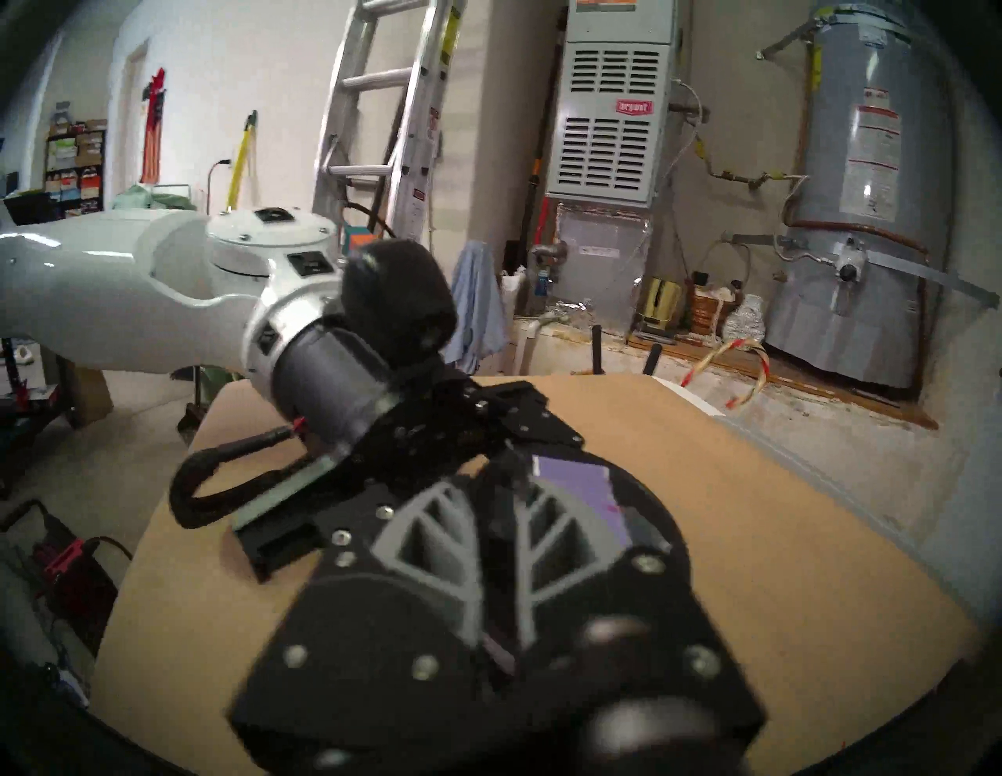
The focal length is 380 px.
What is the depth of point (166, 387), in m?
1.82
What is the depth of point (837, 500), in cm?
25.6
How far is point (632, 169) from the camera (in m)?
1.14
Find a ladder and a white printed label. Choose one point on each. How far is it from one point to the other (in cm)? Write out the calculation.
Ladder: pixel (415, 146), depth ≈ 107.8 cm
White printed label: pixel (586, 249), depth ≈ 142.5 cm
Gap in the image plane ≈ 61.6 cm
Depth gap = 142.5 − 107.8 = 34.7 cm
Straight-line distance = √(gap in the image plane² + depth gap²) = √(61.6² + 34.7²) = 70.7 cm
